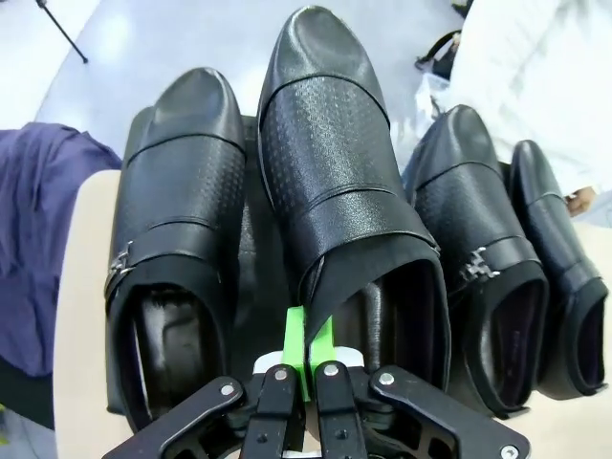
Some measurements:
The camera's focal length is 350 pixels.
depth of the point at (425,188): 27.7 centimetres.
the point at (300,114) z distance from camera: 15.9 centimetres.
camera depth of the shoe at (335,183): 14.1 centimetres.
depth of the point at (225,47): 161.8 centimetres.
the point at (355,341) or the point at (44,42) farther away: The point at (44,42).
sensor-to-point at (389,82) distance: 165.9 centimetres.
the point at (345,94) z-depth: 16.4 centimetres.
the shoe at (335,183) distance from the point at (345,94): 5.5 centimetres.
